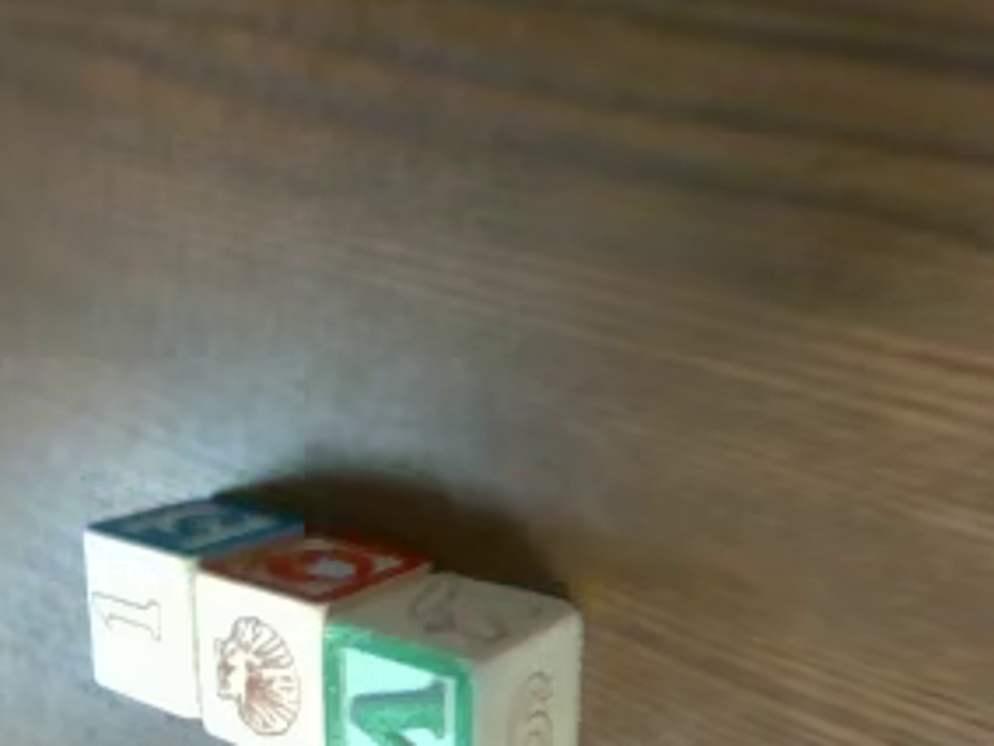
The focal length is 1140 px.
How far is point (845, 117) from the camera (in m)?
0.148
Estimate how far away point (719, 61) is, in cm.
15.5
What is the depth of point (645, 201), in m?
0.166
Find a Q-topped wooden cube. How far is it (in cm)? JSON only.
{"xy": [453, 656], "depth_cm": 16.4}
